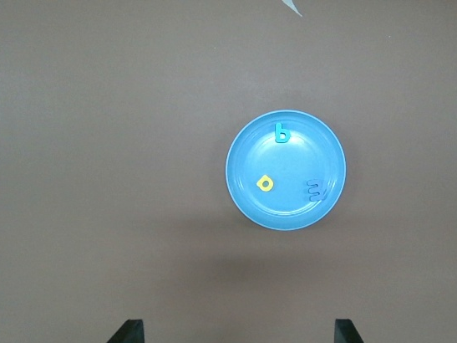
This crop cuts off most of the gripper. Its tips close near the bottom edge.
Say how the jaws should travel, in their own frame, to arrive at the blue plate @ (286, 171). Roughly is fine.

Right by 2 in, then up by 3 in, then forward by 15 in

